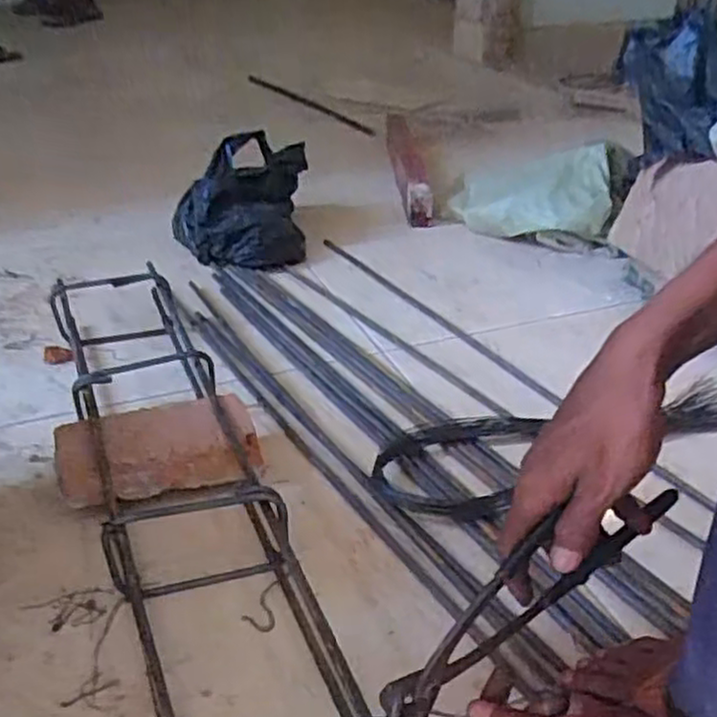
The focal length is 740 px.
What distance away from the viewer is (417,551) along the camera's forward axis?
2.001 feet

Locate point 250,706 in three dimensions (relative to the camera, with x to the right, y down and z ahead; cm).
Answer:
(-7.6, 24.5, 48.0)

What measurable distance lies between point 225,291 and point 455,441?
1.372 feet

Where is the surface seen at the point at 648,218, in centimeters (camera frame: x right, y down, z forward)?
(36.7, -16.5, 101.1)

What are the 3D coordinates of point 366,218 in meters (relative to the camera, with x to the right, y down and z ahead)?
(0.009, -0.214, 1.282)

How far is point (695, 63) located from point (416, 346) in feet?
1.496

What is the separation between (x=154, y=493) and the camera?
636 millimetres

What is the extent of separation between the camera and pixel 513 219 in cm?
116.4

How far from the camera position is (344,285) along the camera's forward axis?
1045 millimetres

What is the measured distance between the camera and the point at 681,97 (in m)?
0.965

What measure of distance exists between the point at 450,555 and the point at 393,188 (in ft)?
2.977

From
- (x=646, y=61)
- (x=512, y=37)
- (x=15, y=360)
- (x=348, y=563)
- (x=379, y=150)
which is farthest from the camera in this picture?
(x=512, y=37)

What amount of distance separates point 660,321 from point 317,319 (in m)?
0.616

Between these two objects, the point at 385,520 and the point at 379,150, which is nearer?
the point at 385,520

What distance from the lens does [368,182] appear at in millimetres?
1427

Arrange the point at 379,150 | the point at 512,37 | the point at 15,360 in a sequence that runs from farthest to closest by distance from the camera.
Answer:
the point at 512,37, the point at 379,150, the point at 15,360

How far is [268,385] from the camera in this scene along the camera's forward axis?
2.713 ft

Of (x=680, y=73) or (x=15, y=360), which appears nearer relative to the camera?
(x=15, y=360)

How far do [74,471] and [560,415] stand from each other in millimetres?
413

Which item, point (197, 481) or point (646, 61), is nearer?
point (197, 481)

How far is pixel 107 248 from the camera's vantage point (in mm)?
1154

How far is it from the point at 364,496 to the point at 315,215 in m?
0.658

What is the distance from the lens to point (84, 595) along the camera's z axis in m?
0.559
